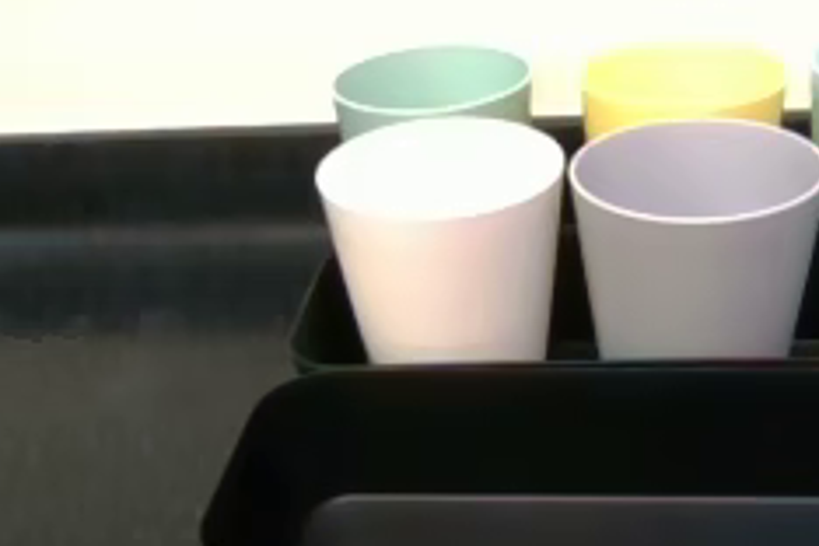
Q: If the picture were mirrored vertically, on which side of the yellow cup at pixel (677, 75) would the white cup at pixel (467, 169) show up, left or right?
A: Left.
Q: Which side of the yellow cup at pixel (677, 75) do I nudge, right or left, so it ends up closer to the middle of the image?
A: Right.
Q: Treating the picture as a map oriented with south at the top, which is further south: the yellow cup at pixel (677, 75) or the white cup at pixel (467, 169)?
A: The yellow cup.
